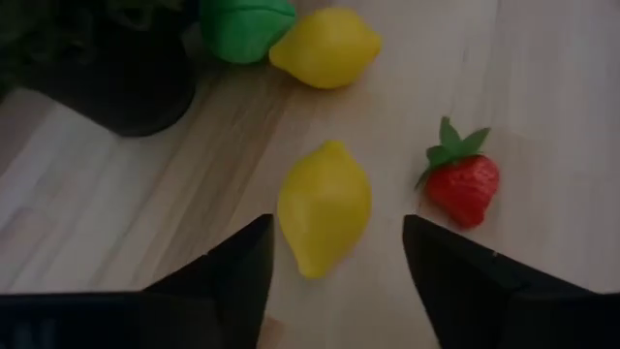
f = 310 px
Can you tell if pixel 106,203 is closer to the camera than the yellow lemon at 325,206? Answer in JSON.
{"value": false}

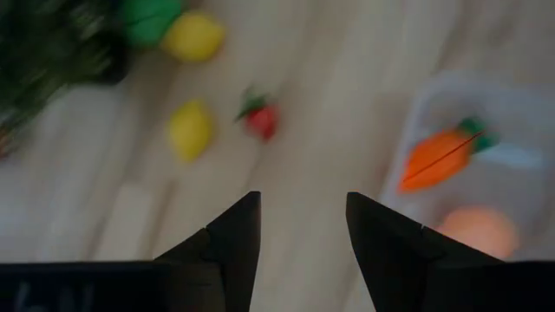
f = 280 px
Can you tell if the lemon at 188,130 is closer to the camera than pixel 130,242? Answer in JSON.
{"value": true}

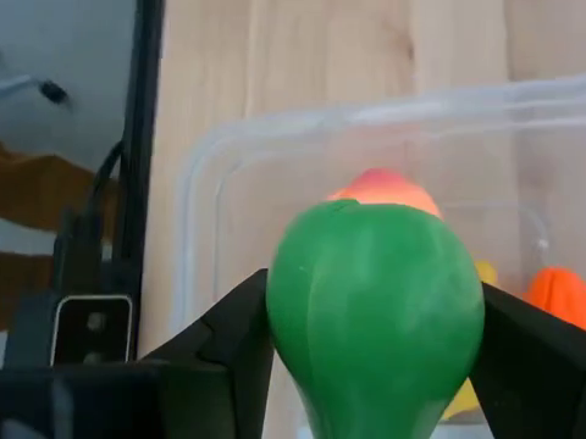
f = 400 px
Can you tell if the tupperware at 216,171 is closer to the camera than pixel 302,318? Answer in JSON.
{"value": false}

